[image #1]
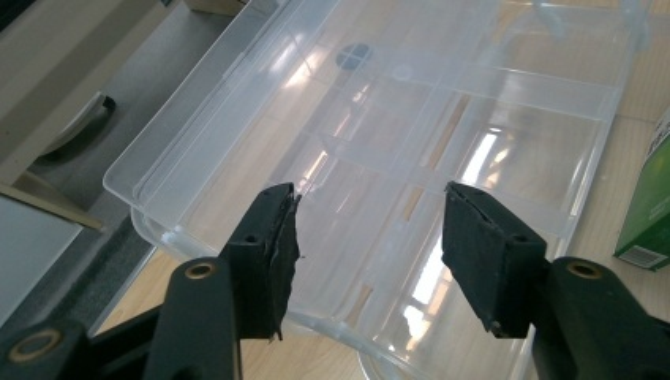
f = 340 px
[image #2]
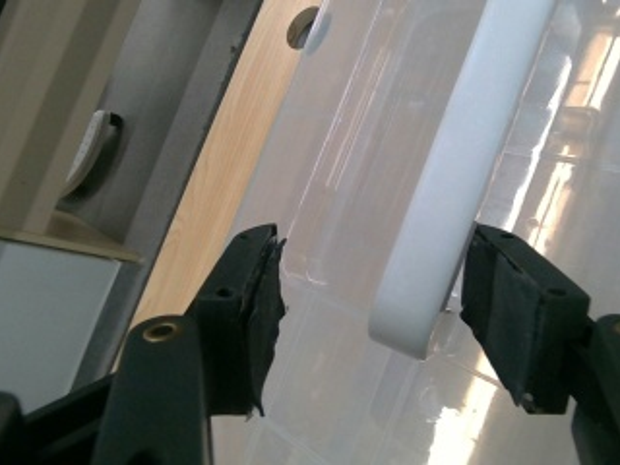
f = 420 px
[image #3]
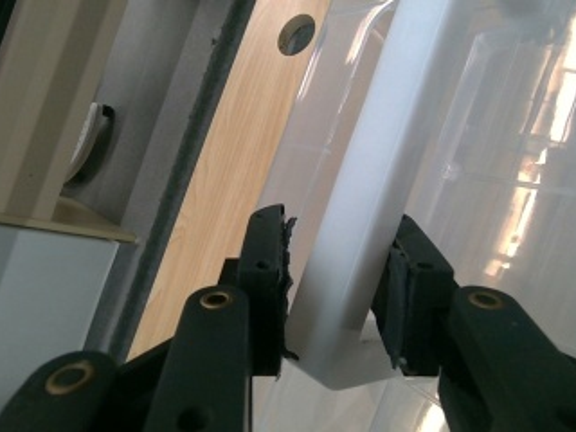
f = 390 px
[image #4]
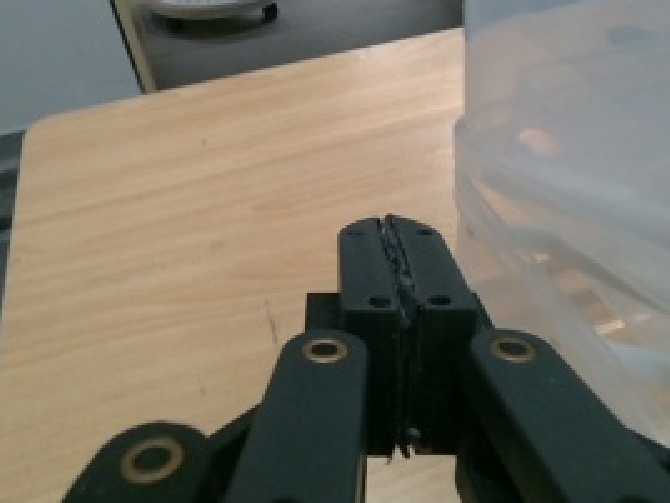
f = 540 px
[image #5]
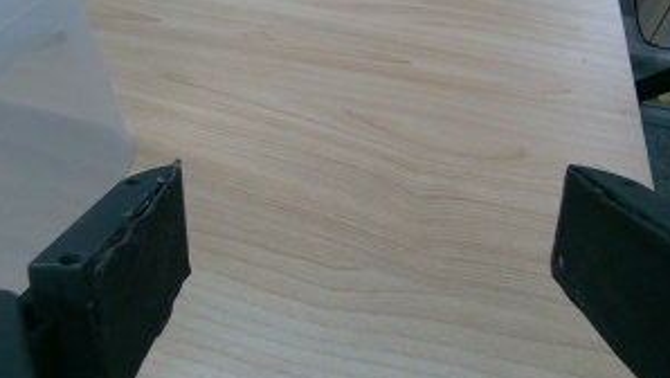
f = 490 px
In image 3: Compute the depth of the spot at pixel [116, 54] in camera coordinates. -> 1.869 m
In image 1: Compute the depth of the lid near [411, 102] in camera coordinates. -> 0.403 m
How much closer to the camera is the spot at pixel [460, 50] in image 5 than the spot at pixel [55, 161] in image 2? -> 0.922 m
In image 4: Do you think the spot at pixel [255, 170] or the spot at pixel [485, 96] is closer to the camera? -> The spot at pixel [485, 96]
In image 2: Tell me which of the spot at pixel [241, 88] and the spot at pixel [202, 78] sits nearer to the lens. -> The spot at pixel [241, 88]
